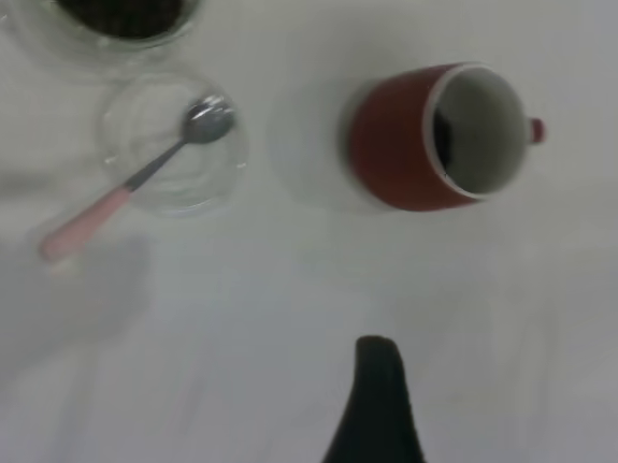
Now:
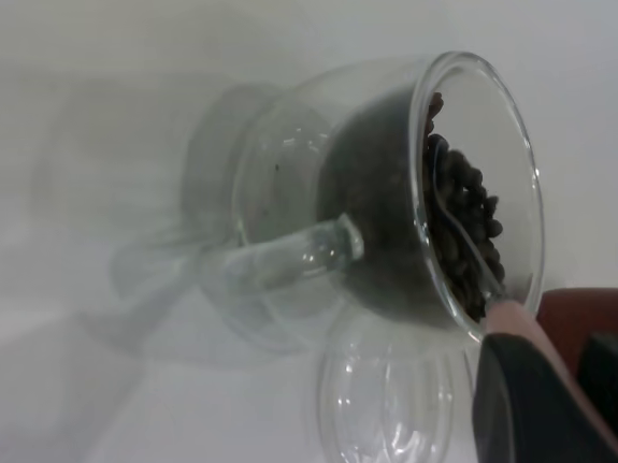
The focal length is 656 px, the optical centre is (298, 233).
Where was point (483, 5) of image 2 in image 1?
out of view
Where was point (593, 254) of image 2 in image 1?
[543, 67]
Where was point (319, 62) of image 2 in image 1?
out of view
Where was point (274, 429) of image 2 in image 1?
[78, 132]
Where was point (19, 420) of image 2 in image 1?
out of view
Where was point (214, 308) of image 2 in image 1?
[26, 51]
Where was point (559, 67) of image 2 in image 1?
out of view
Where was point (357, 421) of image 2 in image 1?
[161, 145]
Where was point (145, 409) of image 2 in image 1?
out of view
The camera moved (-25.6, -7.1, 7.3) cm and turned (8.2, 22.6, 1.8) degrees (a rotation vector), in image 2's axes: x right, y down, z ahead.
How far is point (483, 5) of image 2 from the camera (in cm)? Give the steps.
In image 1: out of view, so can't triangulate
Depth ≈ 41.2 cm
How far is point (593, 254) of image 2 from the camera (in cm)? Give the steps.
In image 1: (543, 67)
Lens distortion: small
With the camera's turn undone = (543, 67) rotated by (-8.2, -22.6, -1.8) degrees = (267, 169)
Disparity in x = 267 - 593 = -326 px
Pixels from centre = 267 - 298 = -31 px
Depth = (focal length · move right - pixels from centre · move ahead) / disparity = (656 · (-25.6) - (-31) · 7.3) / (-326) = (-16793.6 - (-226.3)) / (-326) = -16567.3 / (-326) = 50.8 cm
